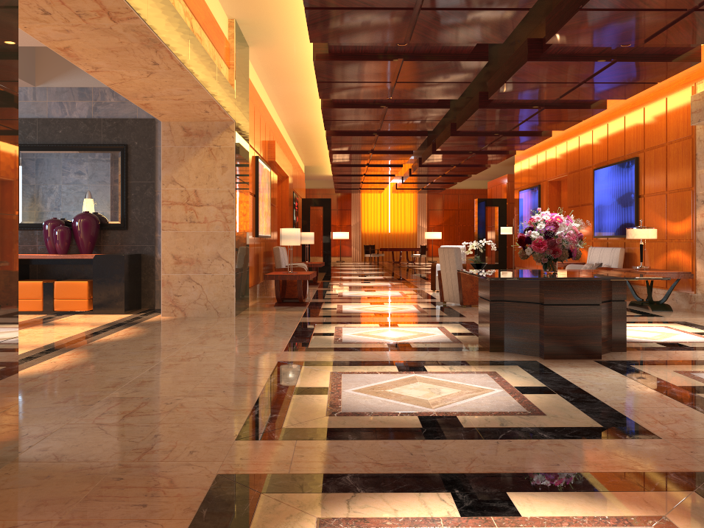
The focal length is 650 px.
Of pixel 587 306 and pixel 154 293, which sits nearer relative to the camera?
pixel 587 306

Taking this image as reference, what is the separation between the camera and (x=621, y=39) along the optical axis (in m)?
7.10

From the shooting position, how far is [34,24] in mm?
4978

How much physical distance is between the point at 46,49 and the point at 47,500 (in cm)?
923

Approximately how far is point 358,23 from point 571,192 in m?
10.1

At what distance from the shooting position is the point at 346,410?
13.5 feet

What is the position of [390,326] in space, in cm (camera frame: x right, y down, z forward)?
(48, 78, 814)

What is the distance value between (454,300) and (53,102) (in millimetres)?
7069

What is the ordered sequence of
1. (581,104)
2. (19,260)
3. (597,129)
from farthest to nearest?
1. (597,129)
2. (581,104)
3. (19,260)

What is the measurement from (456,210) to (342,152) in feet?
58.4

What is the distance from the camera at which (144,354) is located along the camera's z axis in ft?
20.1

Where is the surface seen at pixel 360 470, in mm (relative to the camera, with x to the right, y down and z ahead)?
(39, 957, 3056)

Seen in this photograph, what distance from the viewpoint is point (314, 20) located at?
6.47 meters

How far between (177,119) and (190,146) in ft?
1.32

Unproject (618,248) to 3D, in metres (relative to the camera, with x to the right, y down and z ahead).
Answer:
(4.93, -0.29, 12.06)

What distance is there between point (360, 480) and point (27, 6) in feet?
13.1

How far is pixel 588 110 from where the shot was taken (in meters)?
11.0

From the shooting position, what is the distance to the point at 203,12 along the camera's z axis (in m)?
7.33

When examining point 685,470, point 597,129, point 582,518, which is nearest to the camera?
point 582,518

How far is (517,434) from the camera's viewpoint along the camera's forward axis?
3.63 metres

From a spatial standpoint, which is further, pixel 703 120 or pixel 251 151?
pixel 251 151

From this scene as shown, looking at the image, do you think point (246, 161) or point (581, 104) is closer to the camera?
point (246, 161)

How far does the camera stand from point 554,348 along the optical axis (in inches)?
232
